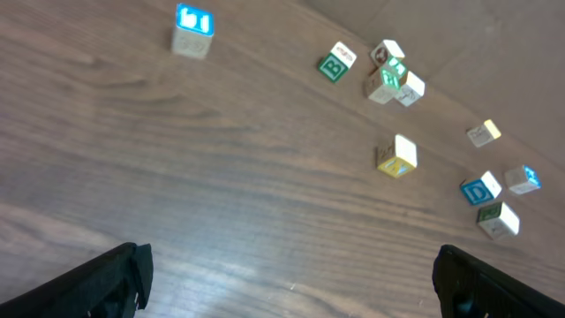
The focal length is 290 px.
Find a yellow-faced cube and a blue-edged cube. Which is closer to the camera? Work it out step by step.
Yellow-faced cube: at (397, 155), depth ≈ 30.2 cm
Blue-edged cube: at (481, 189), depth ≈ 36.5 cm
Comparison: 30.2 < 36.5
Closer to the camera: yellow-faced cube
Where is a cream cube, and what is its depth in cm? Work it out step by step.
Position in the image: (499, 220)
Opposite edges: (495, 203), (501, 237)
Span in the image = √((501 - 495)² + (237 - 203)²) = 35 px
Actual span ≈ 4.2 cm
Depth = focal length · actual span / span in the image = 290 · 4.2 / 35 = 34.8 cm
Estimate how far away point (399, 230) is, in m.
0.295
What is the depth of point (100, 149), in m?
0.196
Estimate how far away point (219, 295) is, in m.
0.189
